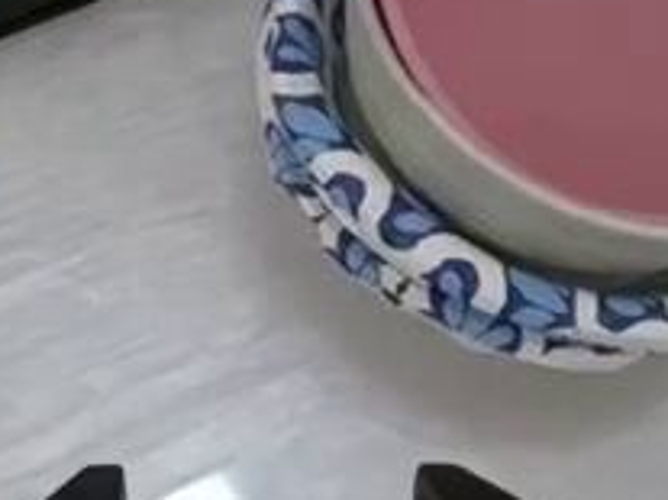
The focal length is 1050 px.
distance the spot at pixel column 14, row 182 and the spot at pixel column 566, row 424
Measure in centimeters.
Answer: Approximately 19.4cm
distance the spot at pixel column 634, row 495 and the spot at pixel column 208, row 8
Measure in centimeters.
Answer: Approximately 21.7cm
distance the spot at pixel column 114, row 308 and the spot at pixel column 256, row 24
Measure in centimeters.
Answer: Approximately 11.9cm
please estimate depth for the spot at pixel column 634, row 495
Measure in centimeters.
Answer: Approximately 33.4cm
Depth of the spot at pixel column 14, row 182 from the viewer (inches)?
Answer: Approximately 13.3in
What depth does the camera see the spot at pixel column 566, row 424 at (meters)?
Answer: Approximately 0.340m
